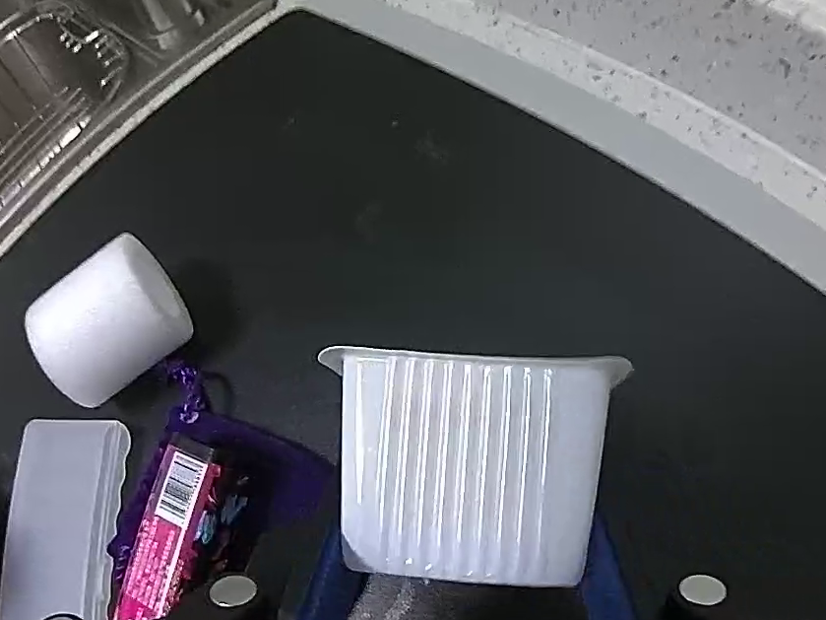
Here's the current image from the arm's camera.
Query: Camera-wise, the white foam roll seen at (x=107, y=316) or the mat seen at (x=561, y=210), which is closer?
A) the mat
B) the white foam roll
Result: B
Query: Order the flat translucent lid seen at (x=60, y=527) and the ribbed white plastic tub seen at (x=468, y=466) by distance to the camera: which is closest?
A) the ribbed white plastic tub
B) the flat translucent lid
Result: A
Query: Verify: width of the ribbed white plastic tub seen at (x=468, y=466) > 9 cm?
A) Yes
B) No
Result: B
